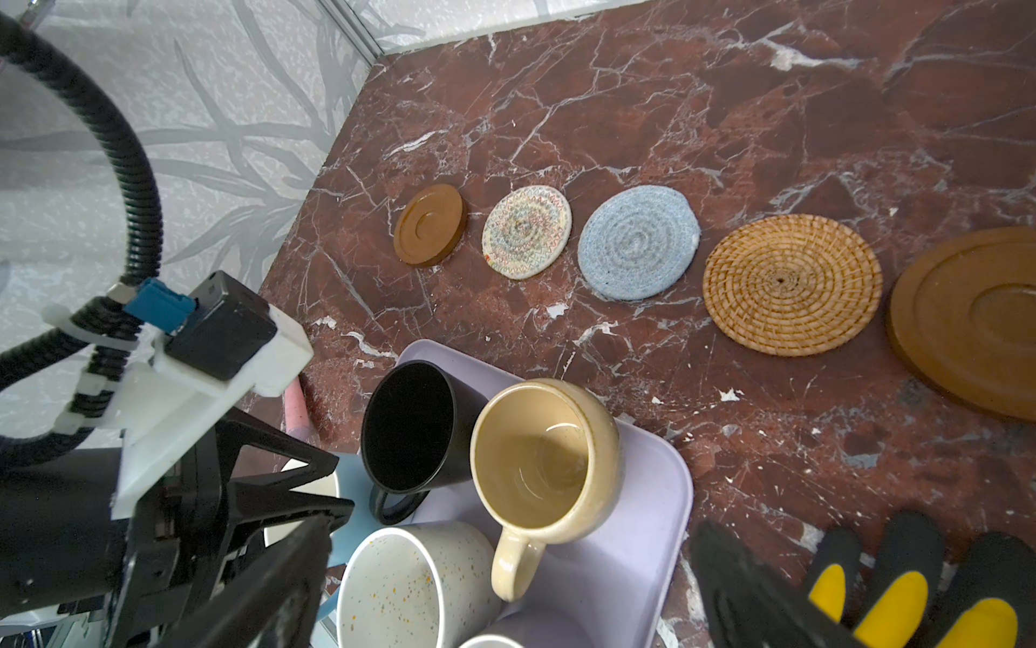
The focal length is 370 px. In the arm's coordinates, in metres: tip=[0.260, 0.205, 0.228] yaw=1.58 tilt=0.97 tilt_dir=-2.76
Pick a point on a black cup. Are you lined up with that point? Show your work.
Black cup: pixel (422, 412)
Spot straight below the gripper: (637, 508)
Error right in the picture ≈ -0.160 m
Error up in the picture ≈ 0.071 m
Picture right, in the arm's axes = (cos(yaw), sin(yaw)) = (cos(1.58), sin(1.58)) = (-0.009, 1.000)
Picture up, in the arm's axes = (-sin(yaw), cos(yaw)) = (-1.000, -0.009)
Move = error right × picture right + error up × picture up = -0.160 × (-0.009, 1.000) + 0.071 × (-1.000, -0.009) = (-0.070, -0.161) m
Goal = tip + move = (0.260, 0.205) + (-0.070, -0.161) = (0.190, 0.044) m
Length of the move = √((-0.070)² + (-0.161)²) = 0.176 m
Lined up (within 0.02 m)? 0.176 ≥ 0.02, so no
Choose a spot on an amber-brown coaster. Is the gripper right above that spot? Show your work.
Amber-brown coaster: pixel (429, 228)
Spot straight below the gripper: (637, 508)
Error right in the picture ≈ -0.210 m
Error up in the picture ≈ 0.304 m
Picture right, in the arm's axes = (cos(yaw), sin(yaw)) = (cos(1.58), sin(1.58)) = (-0.009, 1.000)
Picture up, in the arm's axes = (-sin(yaw), cos(yaw)) = (-1.000, -0.009)
Move = error right × picture right + error up × picture up = -0.210 × (-0.009, 1.000) + 0.304 × (-1.000, -0.009) = (-0.302, -0.213) m
Goal = tip + move = (0.260, 0.205) + (-0.302, -0.213) = (-0.042, -0.008) m
Length of the move = √((-0.302)² + (-0.213)²) = 0.370 m
Lined up (within 0.02 m)? 0.370 ≥ 0.02, so no
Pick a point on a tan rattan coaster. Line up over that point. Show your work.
Tan rattan coaster: pixel (793, 273)
Spot straight below the gripper: (637, 508)
Error right in the picture ≈ 0.133 m
Error up in the picture ≈ 0.149 m
Picture right, in the arm's axes = (cos(yaw), sin(yaw)) = (cos(1.58), sin(1.58)) = (-0.009, 1.000)
Picture up, in the arm's axes = (-sin(yaw), cos(yaw)) = (-1.000, -0.009)
Move = error right × picture right + error up × picture up = 0.133 × (-0.009, 1.000) + 0.149 × (-1.000, -0.009) = (-0.150, 0.132) m
Goal = tip + move = (0.260, 0.205) + (-0.150, 0.132) = (0.110, 0.337) m
Length of the move = √((-0.150)² + 0.132²) = 0.200 m
Lined up before moving (within 0.02 m)? 0.200 ≥ 0.02, so no
